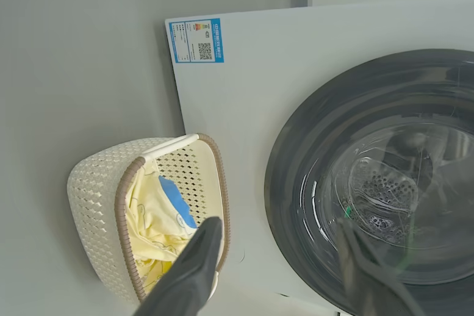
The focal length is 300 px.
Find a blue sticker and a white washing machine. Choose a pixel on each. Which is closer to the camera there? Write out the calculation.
Blue sticker: pixel (196, 35), depth ≈ 49.6 cm
White washing machine: pixel (448, 121), depth ≈ 41.7 cm
Compare the depths: 41.7 < 49.6
Closer: white washing machine
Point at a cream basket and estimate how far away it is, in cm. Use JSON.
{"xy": [193, 179], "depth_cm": 56.5}
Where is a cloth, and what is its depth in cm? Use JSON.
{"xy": [160, 221], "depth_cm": 44.6}
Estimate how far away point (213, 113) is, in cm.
55.5
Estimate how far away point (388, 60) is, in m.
0.382
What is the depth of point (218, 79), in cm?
51.8
